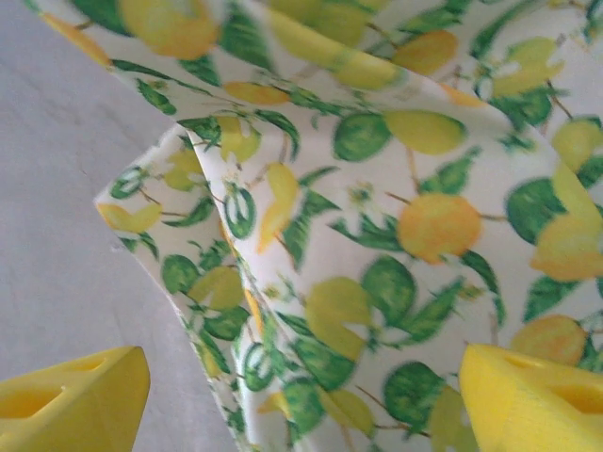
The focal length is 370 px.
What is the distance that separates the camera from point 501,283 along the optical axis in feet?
0.379

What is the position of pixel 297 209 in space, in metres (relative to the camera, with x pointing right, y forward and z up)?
(0.000, 0.128, 0.006)

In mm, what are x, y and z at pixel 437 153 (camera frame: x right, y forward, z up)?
(45, 119, 24)

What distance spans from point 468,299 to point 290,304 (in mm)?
57

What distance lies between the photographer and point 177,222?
7.02 inches

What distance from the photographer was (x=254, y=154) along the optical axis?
139mm

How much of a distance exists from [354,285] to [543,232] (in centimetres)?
6.0

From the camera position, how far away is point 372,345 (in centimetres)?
11.9

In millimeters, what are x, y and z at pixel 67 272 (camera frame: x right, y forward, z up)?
(-132, 210, -26)

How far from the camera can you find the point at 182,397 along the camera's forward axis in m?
0.183

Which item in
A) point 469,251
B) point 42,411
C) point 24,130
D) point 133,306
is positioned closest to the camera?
point 42,411

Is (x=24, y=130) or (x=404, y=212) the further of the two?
(x=24, y=130)

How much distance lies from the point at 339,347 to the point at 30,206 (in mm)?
212

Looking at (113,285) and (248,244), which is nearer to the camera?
(248,244)

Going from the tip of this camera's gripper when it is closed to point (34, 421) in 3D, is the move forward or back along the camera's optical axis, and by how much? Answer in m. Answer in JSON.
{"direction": "back", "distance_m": 0.032}

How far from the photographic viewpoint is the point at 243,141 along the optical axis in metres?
0.142

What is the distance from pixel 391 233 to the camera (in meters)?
0.118

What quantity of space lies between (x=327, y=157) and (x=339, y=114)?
15 millimetres

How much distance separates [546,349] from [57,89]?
294 millimetres

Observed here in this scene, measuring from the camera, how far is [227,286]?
179 millimetres

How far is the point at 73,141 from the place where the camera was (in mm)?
228

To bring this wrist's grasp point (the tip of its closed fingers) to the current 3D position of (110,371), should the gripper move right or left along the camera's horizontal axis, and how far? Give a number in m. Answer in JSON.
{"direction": "left", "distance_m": 0.041}

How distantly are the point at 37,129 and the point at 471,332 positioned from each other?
269mm

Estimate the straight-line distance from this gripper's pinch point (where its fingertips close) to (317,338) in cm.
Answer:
2.9

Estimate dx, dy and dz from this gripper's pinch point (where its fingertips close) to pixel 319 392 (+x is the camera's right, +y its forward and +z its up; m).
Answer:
(0.006, 0.029, -0.019)

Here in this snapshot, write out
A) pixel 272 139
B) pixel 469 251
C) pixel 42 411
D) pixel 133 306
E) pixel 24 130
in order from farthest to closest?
1. pixel 24 130
2. pixel 133 306
3. pixel 272 139
4. pixel 469 251
5. pixel 42 411
